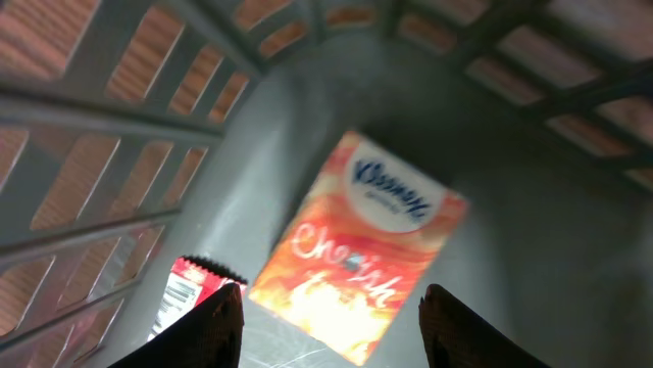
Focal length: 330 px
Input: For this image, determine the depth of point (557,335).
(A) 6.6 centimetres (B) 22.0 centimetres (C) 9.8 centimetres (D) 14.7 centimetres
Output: (D)
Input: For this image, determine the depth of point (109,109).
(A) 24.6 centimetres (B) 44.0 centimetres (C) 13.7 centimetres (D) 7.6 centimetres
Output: (D)
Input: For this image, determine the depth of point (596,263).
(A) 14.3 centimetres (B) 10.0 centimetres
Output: (A)
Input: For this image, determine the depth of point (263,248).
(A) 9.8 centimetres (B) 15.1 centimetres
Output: (B)
